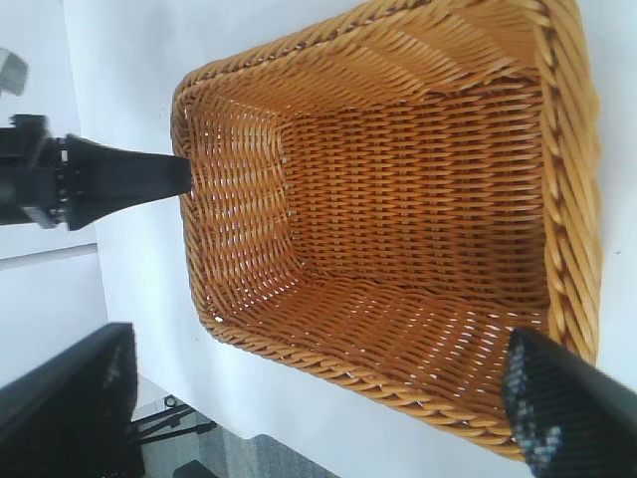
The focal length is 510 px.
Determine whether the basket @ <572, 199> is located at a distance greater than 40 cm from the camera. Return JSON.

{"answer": false}

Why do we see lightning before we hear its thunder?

Light travels much faster than sound, so the flash reaches us first.

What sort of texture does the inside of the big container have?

A woven, ribbed texture

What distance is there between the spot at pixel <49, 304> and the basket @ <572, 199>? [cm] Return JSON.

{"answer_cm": 91.4}

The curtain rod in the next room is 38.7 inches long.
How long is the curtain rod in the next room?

The curtain rod is 38.7 inches long.

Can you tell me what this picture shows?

An empty brown wicker basket sits on a white surface, with a black tapered object reaching in from the left and dark, blurry gripper fingers at the bottom corners.

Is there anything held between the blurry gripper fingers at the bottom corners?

No, there is nothing held between them.

